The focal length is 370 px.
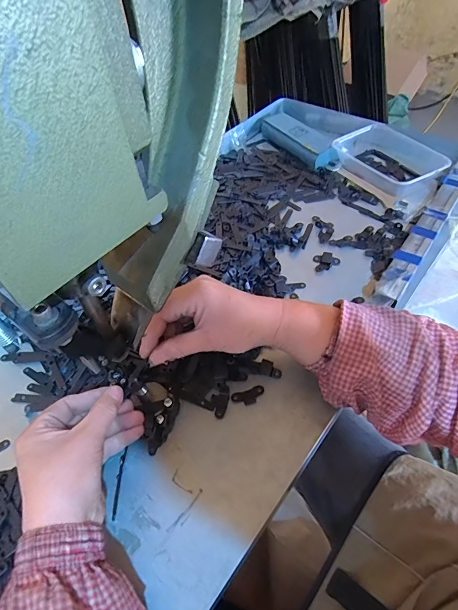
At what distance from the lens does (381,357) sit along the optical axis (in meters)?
0.323

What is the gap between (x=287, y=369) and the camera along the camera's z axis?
1.288 feet

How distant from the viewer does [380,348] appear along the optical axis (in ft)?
1.069

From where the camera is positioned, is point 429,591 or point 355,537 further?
point 355,537

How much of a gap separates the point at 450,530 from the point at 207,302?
16.21 inches

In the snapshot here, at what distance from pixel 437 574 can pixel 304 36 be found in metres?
1.509

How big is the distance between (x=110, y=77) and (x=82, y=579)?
283 millimetres

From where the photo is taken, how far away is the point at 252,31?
122.3 cm

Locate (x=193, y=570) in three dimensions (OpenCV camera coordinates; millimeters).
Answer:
(-28, 210, 291)

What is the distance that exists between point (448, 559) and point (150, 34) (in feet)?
1.874

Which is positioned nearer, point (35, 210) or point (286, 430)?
point (35, 210)

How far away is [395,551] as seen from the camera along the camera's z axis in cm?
45.4

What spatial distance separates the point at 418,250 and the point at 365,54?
1.425 metres

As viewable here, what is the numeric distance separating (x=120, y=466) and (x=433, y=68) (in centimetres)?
274.2

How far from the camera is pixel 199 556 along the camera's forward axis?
11.66 inches

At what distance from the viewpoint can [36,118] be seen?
133mm

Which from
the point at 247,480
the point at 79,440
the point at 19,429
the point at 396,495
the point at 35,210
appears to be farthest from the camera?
the point at 396,495

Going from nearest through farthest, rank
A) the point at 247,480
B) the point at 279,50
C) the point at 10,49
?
1. the point at 10,49
2. the point at 247,480
3. the point at 279,50

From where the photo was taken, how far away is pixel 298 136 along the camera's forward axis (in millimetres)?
639

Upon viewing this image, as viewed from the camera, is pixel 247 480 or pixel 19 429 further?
pixel 19 429

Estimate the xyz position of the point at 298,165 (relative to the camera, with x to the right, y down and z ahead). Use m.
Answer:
(0.121, -0.242, 0.636)

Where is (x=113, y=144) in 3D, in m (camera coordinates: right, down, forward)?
(-0.051, -0.071, 0.161)

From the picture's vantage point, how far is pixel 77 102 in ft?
0.463
